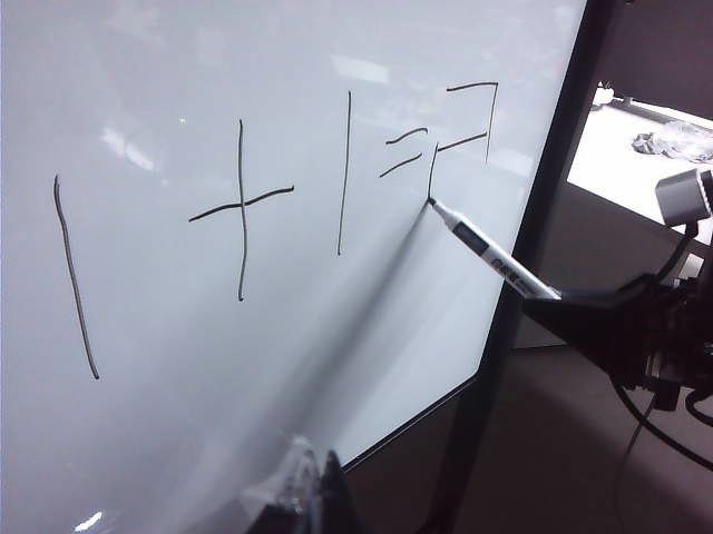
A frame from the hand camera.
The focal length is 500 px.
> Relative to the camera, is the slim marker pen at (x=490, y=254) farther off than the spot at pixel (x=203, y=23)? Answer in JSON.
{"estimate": true}
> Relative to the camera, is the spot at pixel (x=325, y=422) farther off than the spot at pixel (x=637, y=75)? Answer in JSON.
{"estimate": false}
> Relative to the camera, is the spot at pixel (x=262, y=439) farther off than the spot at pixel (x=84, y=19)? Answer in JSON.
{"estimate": true}
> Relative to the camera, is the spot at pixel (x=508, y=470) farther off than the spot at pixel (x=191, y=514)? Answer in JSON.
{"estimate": true}
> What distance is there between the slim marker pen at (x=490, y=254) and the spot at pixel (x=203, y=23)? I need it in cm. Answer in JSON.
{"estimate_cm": 24.7}
